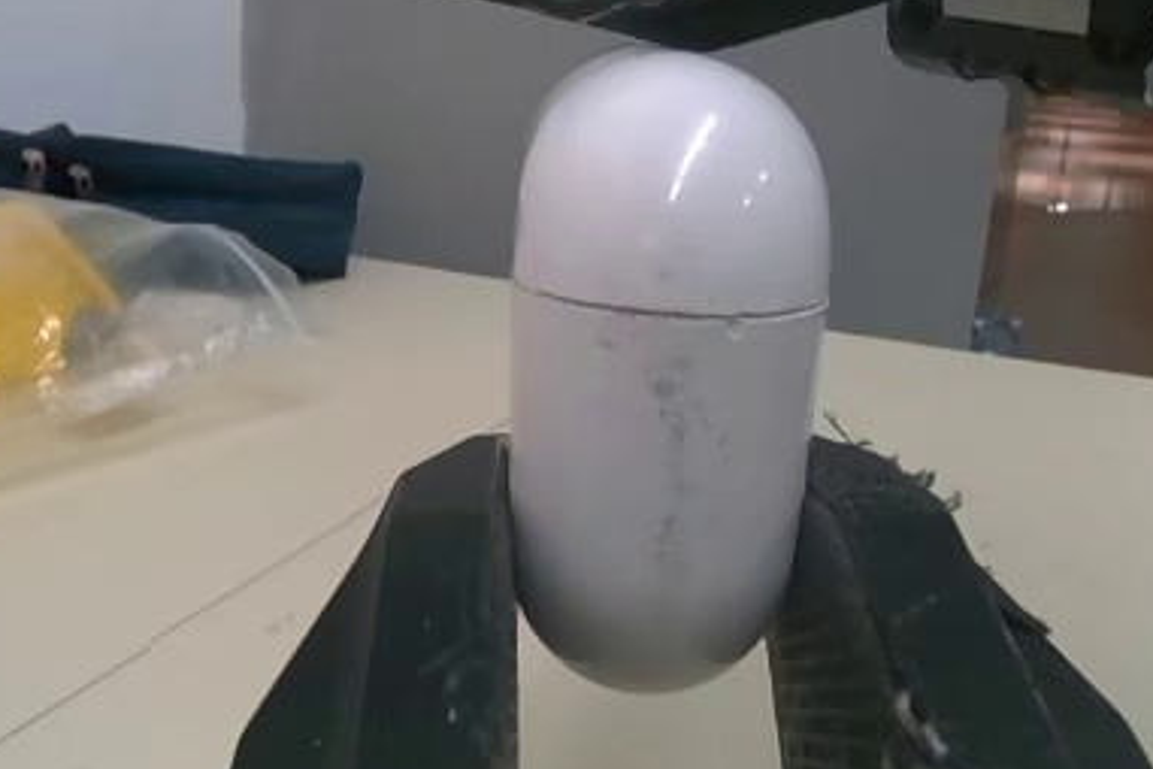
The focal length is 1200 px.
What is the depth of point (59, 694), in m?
0.279
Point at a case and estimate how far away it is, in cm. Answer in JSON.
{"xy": [667, 373], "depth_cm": 7.5}
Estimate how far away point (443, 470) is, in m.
0.086
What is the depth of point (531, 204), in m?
0.080
